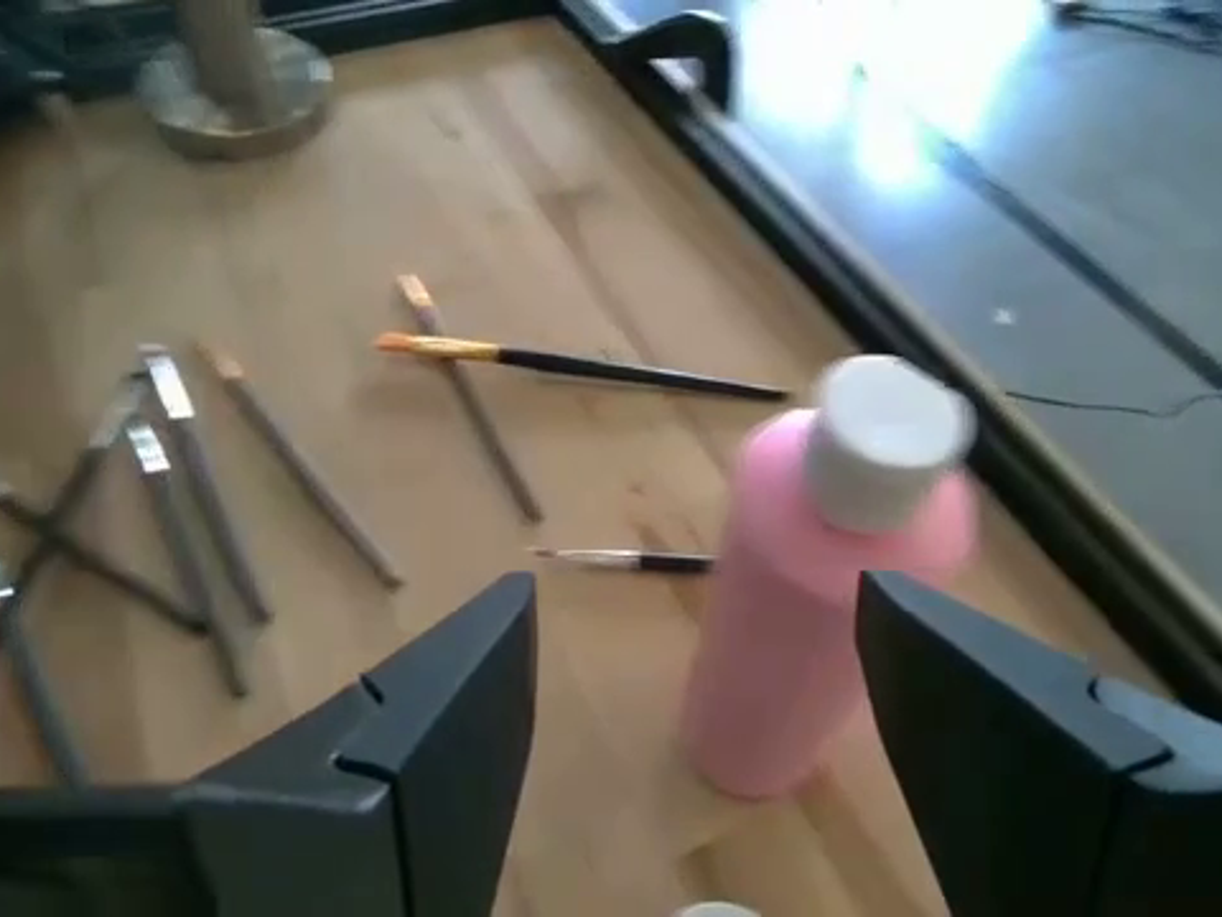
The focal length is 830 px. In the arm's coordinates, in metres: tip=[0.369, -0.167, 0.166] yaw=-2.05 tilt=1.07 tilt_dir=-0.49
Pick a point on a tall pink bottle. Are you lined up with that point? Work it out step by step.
Tall pink bottle: pixel (815, 607)
Spot straight below the gripper: (658, 906)
Error right in the image ≈ 0.025 m
Error up in the image ≈ 0.024 m
Image right, in the arm's axes = (cos(yaw), sin(yaw)) = (cos(-2.05), sin(-2.05)) = (-0.461, -0.887)
Image up, in the arm's axes = (-sin(yaw), cos(yaw)) = (0.887, -0.461)
Move = error right × image right + error up × image up = 0.025 × (-0.461, -0.887) + 0.024 × (0.887, -0.461) = (0.010, -0.033) m
New position = tip + move = (0.369, -0.167) + (0.010, -0.033) = (0.379, -0.200) m
Length of the move = √(0.010² + (-0.033)²) = 0.034 m
Lined up (within 0.02 m)? 0.034 ≥ 0.02, so no
